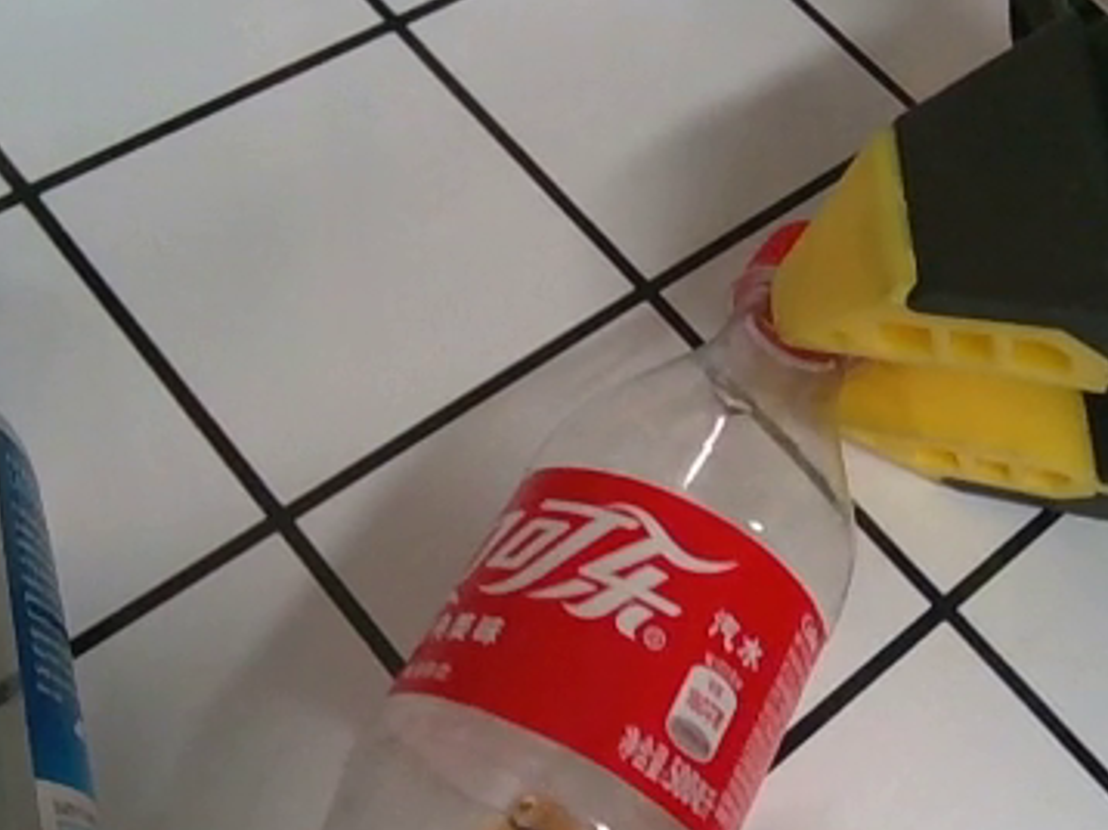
Does the red label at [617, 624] measure more than 4 centimeters in width?
=> yes
How must the red label at [617, 624] translate in the camera frame (left/right, up/down, forward/back) to arrive where the red-capped bottle at [555, 778] is? Answer in centimetres. Roughly is fine.
=> 1 centimeter to the left; 2 centimeters down; 0 centimeters back
